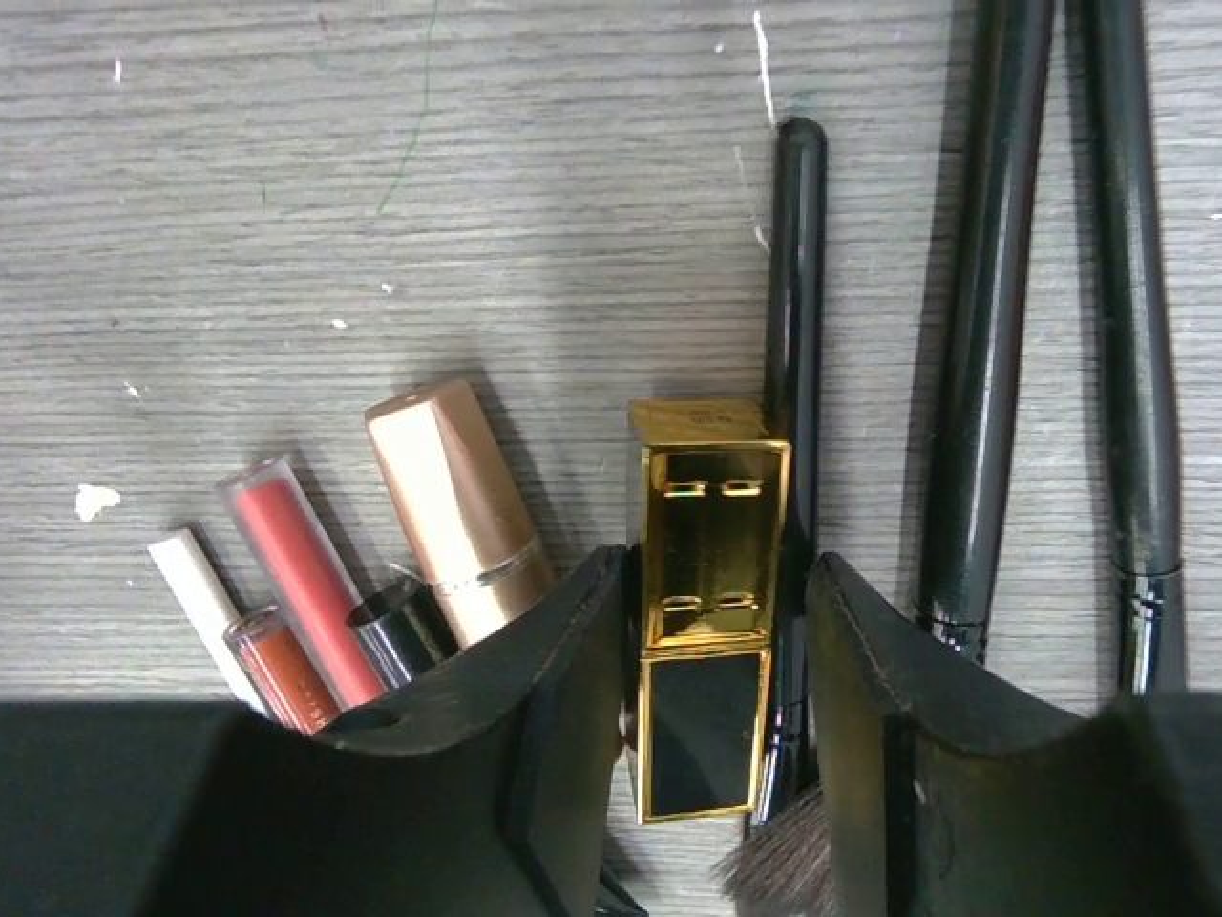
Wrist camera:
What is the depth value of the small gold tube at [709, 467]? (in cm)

The distance between the lens and the small gold tube at [709, 467] is 13.2cm.

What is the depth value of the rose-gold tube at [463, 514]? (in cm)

The distance between the lens and the rose-gold tube at [463, 514] is 14.0cm.

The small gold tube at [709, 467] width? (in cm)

A grasp on the small gold tube at [709, 467] requires a jaw opening of about 2.3cm.

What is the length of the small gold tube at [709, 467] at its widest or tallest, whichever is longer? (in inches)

The estimate for the length of the small gold tube at [709, 467] is 3.0in.

